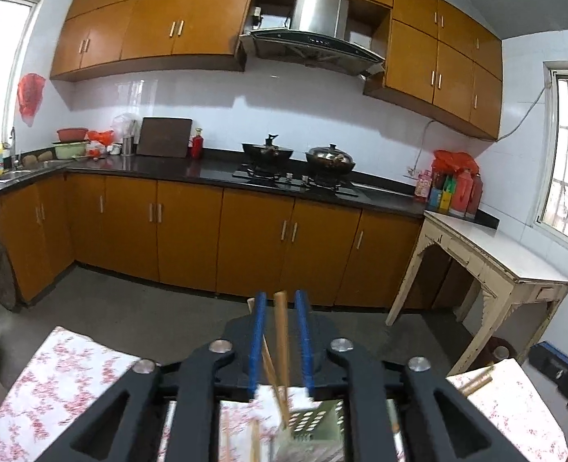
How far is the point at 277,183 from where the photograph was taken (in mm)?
1384

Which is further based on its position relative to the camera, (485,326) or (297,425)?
(485,326)

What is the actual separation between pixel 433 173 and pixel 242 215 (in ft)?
5.171

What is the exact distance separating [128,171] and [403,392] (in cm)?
154.0

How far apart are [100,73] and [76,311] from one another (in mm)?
1801

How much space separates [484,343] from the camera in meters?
0.723

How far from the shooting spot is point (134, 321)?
118.0 centimetres

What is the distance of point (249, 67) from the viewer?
61.15 inches

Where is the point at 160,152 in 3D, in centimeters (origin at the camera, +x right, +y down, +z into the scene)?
(-91.7, -58.4, 166.1)

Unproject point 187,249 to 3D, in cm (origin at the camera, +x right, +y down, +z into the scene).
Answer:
(-57.1, 10.9, 141.4)

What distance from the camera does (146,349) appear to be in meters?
1.037

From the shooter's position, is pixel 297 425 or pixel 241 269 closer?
pixel 297 425

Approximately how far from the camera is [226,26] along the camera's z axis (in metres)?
1.115

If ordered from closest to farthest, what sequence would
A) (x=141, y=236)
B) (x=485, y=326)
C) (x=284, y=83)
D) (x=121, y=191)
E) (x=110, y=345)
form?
(x=485, y=326)
(x=110, y=345)
(x=121, y=191)
(x=141, y=236)
(x=284, y=83)

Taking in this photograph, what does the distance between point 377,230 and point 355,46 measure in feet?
3.603

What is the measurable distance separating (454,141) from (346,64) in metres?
1.202

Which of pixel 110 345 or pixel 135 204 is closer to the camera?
pixel 110 345

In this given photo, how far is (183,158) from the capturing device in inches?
66.81

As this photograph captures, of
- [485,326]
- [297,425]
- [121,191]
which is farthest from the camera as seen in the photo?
[121,191]

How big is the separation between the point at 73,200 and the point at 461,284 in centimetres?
291.6

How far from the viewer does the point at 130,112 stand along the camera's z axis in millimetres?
1594

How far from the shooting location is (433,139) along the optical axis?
176.7 centimetres

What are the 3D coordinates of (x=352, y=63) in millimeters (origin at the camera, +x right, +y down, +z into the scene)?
(445, -1080, 1331)
